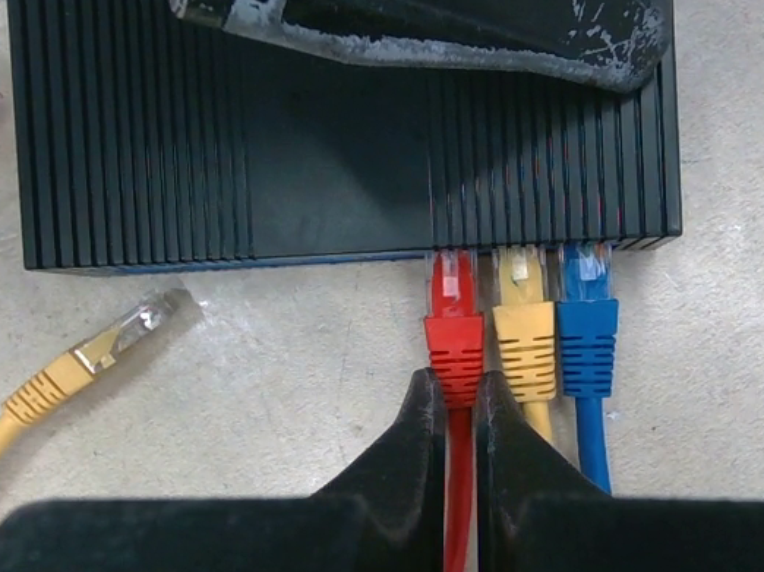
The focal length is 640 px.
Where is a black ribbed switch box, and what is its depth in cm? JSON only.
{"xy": [223, 149], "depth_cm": 13.1}
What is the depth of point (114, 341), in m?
0.161
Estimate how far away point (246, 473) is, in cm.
16.2
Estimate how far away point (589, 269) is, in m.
0.140
